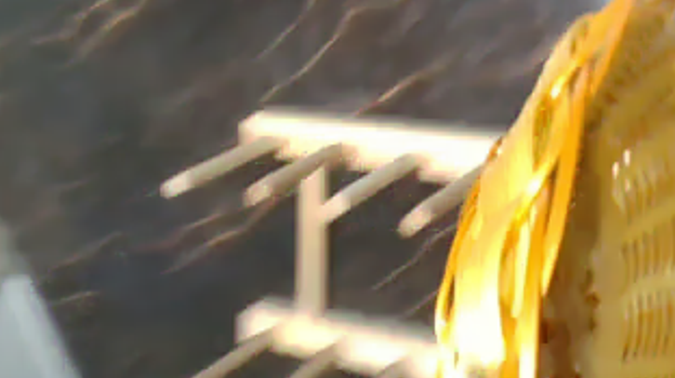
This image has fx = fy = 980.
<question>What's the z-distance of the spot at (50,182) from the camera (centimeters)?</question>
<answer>54.3 cm.</answer>
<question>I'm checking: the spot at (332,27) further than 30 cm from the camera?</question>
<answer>Yep.</answer>
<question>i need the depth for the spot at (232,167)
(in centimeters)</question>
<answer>51.0 cm.</answer>
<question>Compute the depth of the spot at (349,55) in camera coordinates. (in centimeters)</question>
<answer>48.8 cm.</answer>
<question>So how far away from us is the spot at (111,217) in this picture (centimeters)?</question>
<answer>53.4 cm.</answer>
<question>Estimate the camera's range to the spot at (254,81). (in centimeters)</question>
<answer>50.4 cm.</answer>
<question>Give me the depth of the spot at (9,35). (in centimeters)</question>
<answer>54.5 cm.</answer>
